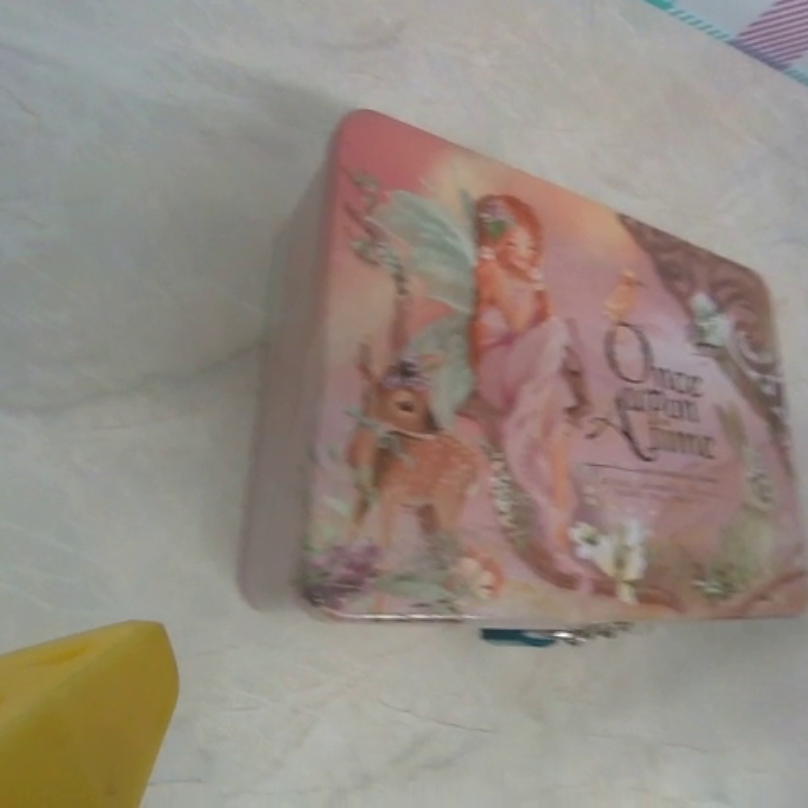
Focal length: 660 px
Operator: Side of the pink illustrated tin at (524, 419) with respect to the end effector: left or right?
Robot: right
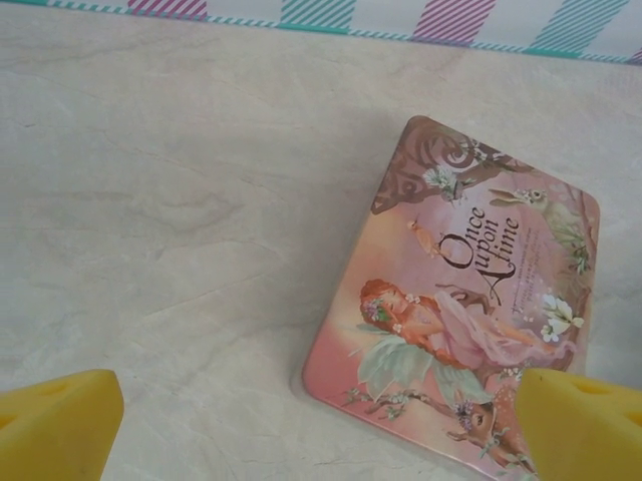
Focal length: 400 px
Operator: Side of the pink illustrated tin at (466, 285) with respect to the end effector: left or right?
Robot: right
